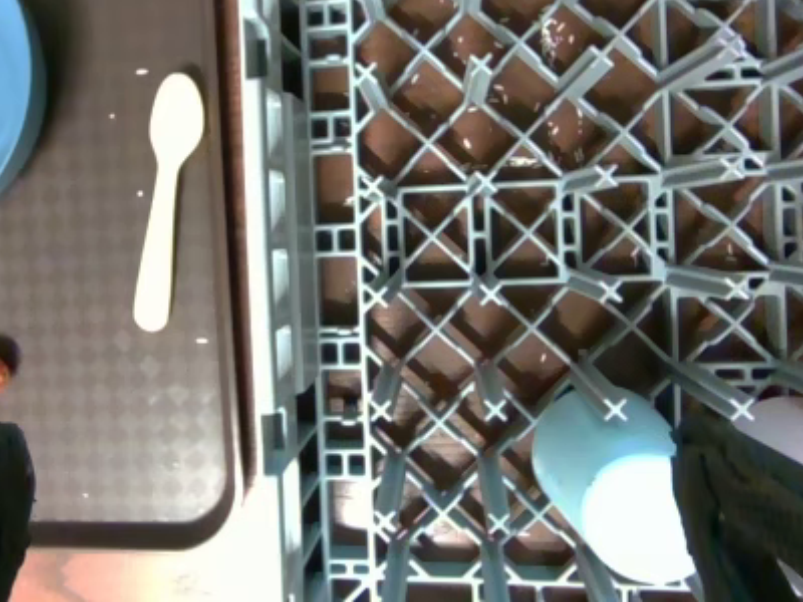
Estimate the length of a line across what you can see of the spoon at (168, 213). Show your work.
Physical size: about 16.2 cm
Edges: (158, 331), (181, 73)
Size in the image = sqrt((181 - 158)^2 + (331 - 73)^2) = 259 px
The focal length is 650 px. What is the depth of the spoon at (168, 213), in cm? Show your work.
Distance from the camera = focal length * physical size / size in the image = 650 * 16.2 / 259 = 40.7 cm
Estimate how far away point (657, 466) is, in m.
0.274
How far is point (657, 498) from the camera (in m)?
0.270
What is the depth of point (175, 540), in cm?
41.4
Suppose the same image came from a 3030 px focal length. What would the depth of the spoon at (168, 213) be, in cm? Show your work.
Distance from the camera = focal length * physical size / size in the image = 3030 * 16.2 / 259 = 189.5 cm
